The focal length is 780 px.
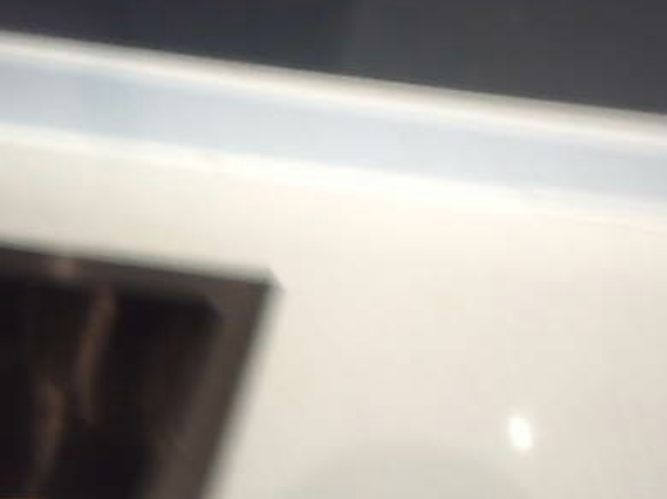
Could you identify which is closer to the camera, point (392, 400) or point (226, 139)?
point (392, 400)

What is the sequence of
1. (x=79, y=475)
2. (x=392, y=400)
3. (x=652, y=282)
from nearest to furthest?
(x=79, y=475), (x=392, y=400), (x=652, y=282)

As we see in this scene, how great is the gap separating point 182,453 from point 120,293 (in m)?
0.10

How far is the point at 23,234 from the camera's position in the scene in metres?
0.41

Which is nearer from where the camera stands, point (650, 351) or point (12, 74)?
point (650, 351)

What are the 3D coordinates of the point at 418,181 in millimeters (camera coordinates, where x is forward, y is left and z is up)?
(459, -50, 40)

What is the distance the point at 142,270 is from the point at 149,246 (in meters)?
0.02

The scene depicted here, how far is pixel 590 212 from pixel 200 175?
0.23m

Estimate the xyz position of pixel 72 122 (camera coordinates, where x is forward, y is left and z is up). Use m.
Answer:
(0.467, 0.152, 0.074)

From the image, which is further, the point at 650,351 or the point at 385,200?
the point at 385,200

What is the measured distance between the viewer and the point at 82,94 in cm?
45.7

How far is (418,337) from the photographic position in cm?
37.4

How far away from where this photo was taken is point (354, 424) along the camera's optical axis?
0.33 meters

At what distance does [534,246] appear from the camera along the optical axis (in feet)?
1.46

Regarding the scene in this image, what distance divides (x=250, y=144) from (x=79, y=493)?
231 millimetres

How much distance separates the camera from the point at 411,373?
0.35 metres

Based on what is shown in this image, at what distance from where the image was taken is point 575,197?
456 mm

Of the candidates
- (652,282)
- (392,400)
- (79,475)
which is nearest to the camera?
(79,475)

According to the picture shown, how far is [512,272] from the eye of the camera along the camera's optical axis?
42.2cm

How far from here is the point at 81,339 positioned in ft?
1.16

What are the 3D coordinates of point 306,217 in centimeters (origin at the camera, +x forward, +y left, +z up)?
(44.5, 1.5, 1.8)

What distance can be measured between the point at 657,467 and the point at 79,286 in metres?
0.27
